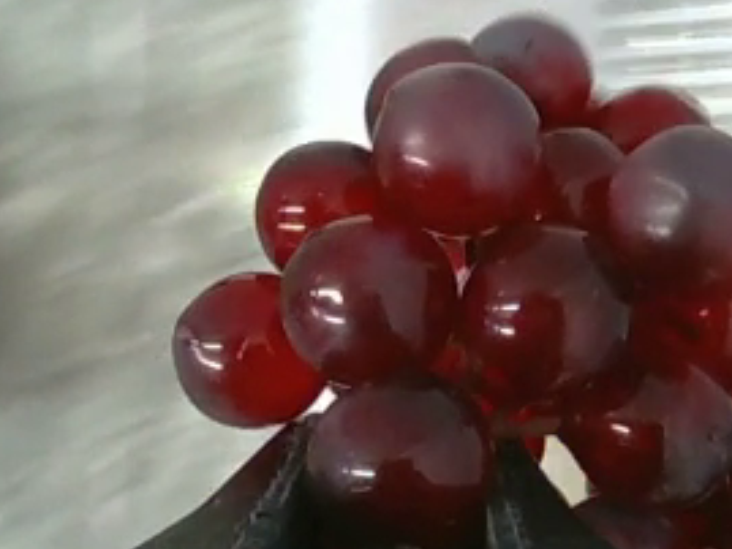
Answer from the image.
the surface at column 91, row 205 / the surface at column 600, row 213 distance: 33.2 cm.
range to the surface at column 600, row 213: 12.8 cm.
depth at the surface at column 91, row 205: 43.0 cm.
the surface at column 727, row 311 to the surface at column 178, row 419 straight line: 30.9 cm.
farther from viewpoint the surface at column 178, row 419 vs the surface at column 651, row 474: The surface at column 178, row 419.
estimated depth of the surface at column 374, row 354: 12.1 cm.
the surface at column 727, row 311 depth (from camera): 13.0 cm.
